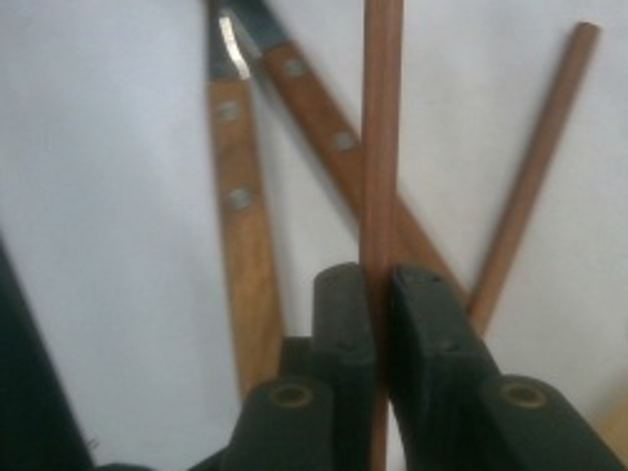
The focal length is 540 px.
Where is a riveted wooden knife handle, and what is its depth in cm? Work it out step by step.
Location: (237, 180)
Edges: (224, 238), (271, 233)
Size in the image = √((271 − 224)² + (238 − 233)²) = 47 px
Actual size ≈ 1.4 cm
Depth = focal length × actual size / size in the image = 540 × 1.4 / 47 = 16.1 cm
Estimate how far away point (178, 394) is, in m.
0.167
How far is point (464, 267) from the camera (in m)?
0.168
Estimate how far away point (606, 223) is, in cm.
16.8
